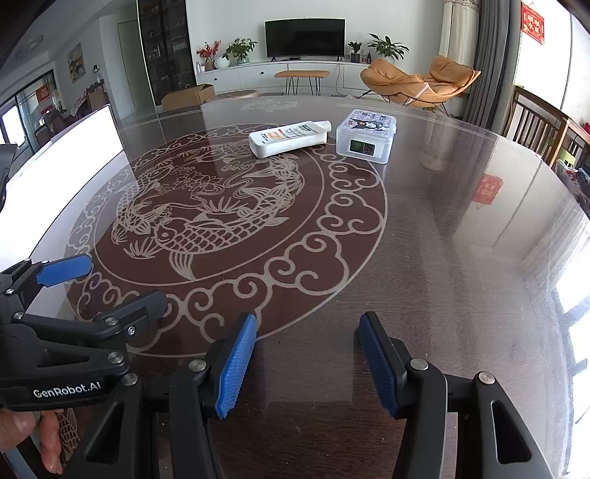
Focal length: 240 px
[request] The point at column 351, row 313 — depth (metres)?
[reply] I'd estimate 0.129 metres.
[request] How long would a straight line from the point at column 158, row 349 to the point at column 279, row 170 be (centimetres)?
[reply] Around 19.1 centimetres.
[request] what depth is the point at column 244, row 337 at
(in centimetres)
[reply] Around 9.8 centimetres.
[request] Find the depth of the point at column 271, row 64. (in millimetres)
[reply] The depth is 2169 millimetres.
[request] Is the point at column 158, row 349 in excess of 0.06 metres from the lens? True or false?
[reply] true
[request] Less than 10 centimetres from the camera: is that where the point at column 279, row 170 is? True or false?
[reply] false
